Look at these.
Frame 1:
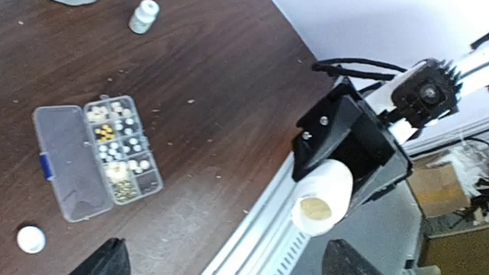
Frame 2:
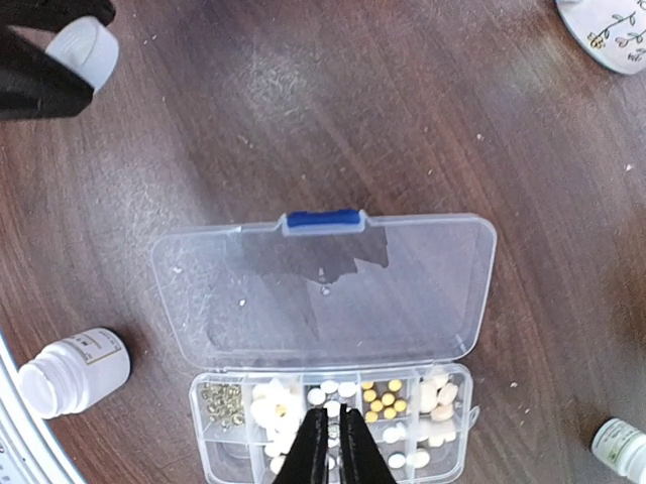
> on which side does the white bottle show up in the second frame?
left
